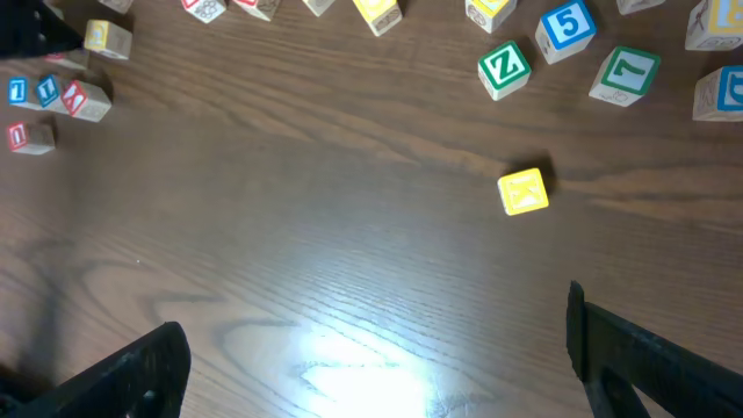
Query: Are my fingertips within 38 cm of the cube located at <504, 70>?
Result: Yes
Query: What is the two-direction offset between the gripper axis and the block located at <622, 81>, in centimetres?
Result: Right 18.0 cm, up 4.2 cm
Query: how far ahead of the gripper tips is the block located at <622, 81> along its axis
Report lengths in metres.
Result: 0.209 m
